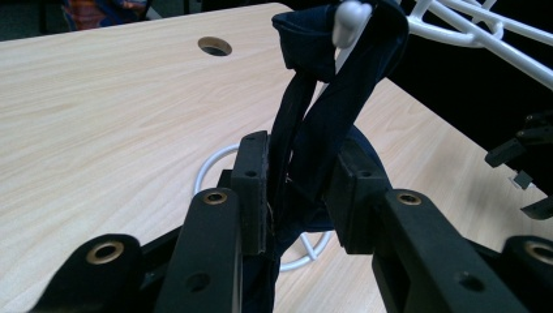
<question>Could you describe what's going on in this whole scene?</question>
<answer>A black two-fingered gripper reaches over a light wood-grain tabletop, with dark navy fabric between its fingers. The fabric hangs from a white rack with a rounded tip, and part of the white frame curves across the table. A round hole in the tabletop is visible toward the back.</answer>
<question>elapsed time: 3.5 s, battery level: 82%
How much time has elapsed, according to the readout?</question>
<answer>The elapsed time is 3.5 s.</answer>
<question>What depth would a depth sensor at the camera report for the point at column 331, row 262? Reply in plain English.</question>
<answer>The distance between the lens and the point at column 331, row 262 is 0.255 m.</answer>
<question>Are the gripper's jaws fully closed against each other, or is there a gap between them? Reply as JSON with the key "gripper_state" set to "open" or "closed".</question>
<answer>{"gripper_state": "open"}</answer>
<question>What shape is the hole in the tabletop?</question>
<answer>The hole in the tabletop is round.</answer>
